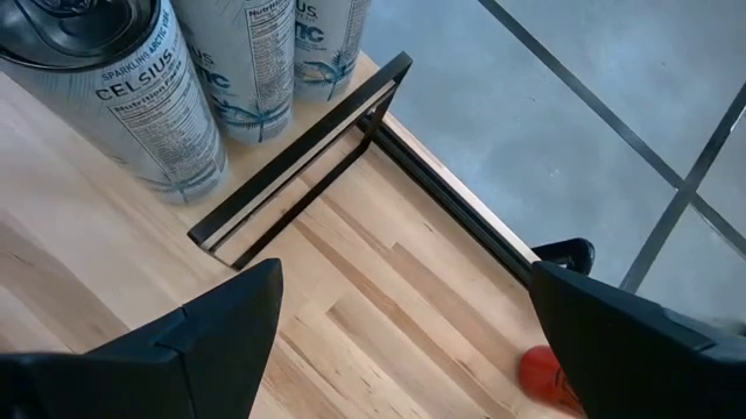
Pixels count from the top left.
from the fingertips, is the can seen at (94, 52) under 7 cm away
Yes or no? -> no
